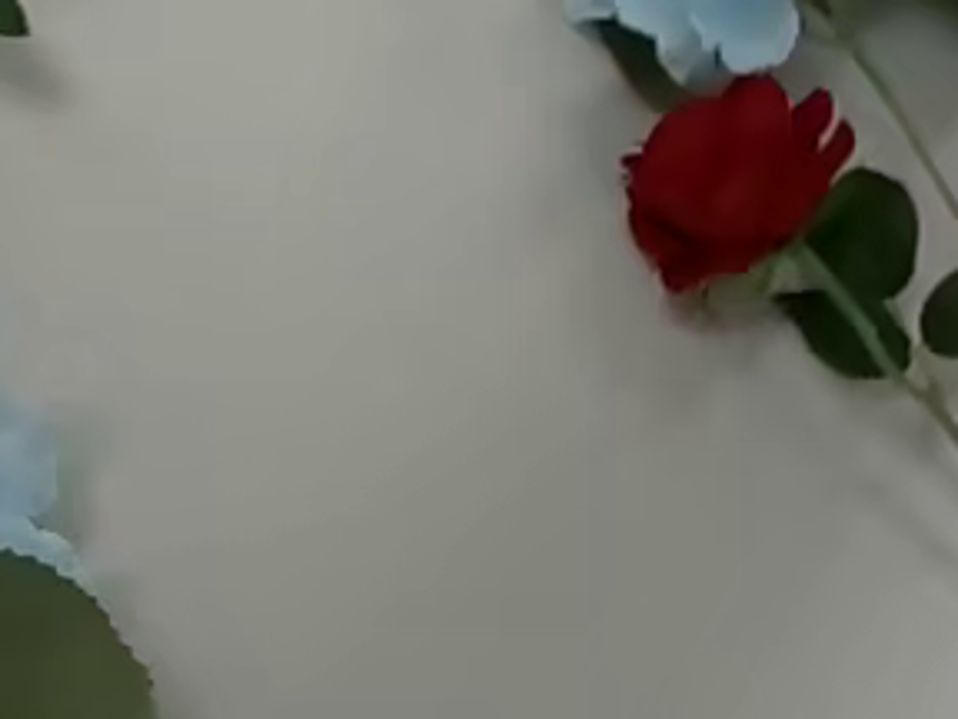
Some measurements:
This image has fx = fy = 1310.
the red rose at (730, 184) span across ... 8.5 cm.
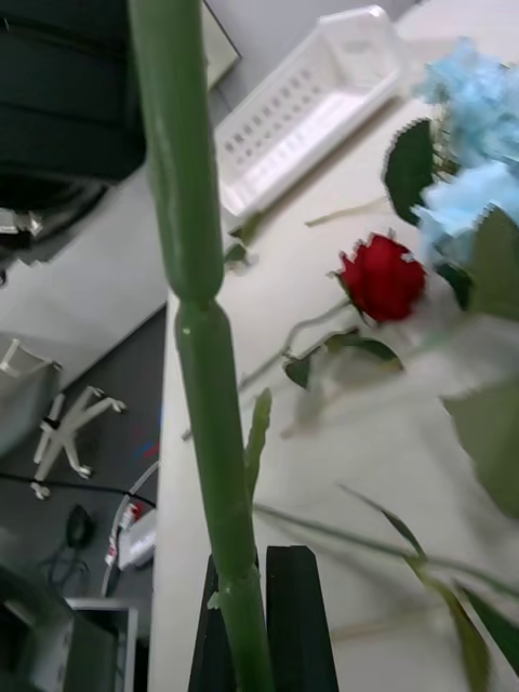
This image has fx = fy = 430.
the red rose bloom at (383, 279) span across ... 6.0 cm.
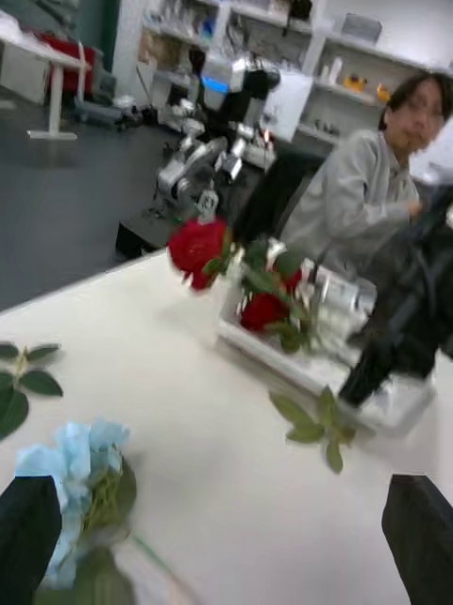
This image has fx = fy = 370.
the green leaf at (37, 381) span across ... 3.1 cm.
